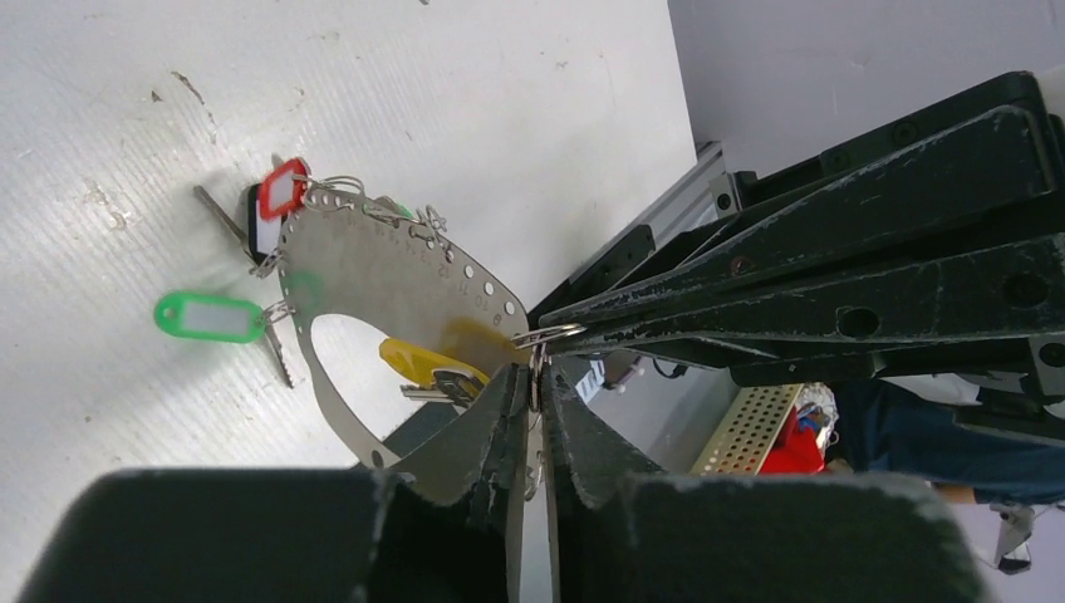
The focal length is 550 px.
What does the green tag at <194, 314> measure across? Reply in plain English.
I'd put it at 0.022 metres.
Of the green tag at <194, 314> and the yellow tag at <412, 361>, which lies nearer to the camera? Reply in plain English.
The yellow tag is closer.
